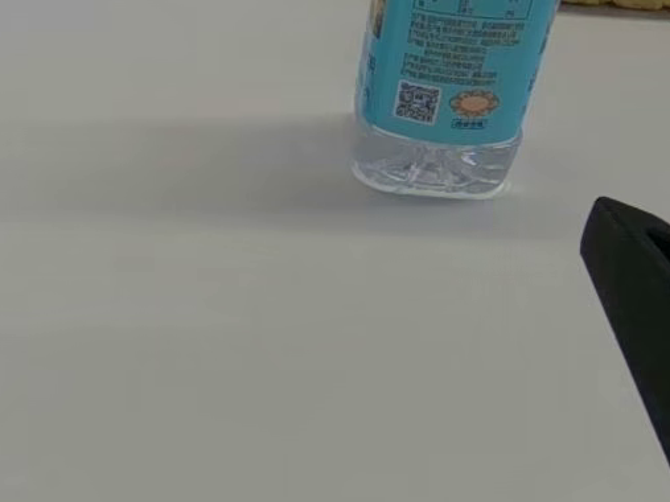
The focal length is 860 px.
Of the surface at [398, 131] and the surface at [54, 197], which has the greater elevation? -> It's the surface at [398, 131].
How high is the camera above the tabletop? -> The camera is at 7.0 in.
